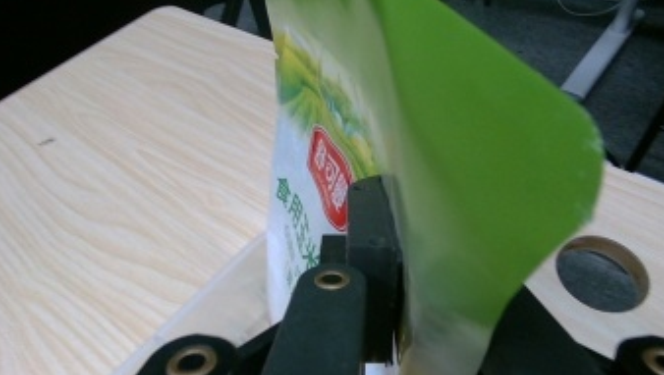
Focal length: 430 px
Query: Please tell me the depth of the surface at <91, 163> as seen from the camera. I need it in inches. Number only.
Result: 14.6
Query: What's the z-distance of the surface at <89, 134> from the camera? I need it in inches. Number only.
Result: 15.6
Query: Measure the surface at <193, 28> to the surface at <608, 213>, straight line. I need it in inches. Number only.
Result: 17.6
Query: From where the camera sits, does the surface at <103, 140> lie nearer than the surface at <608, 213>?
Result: no
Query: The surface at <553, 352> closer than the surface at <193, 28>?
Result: yes
